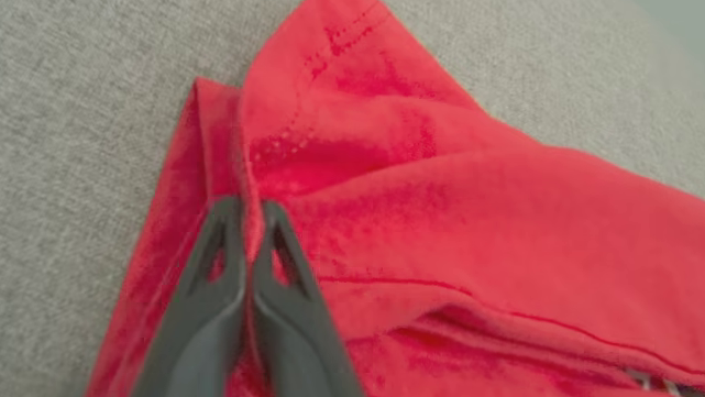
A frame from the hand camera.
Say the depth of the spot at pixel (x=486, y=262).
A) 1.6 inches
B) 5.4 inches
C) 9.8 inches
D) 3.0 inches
B
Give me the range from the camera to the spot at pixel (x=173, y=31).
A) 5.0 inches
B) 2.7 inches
A
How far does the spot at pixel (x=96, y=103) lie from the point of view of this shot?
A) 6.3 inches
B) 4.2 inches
B
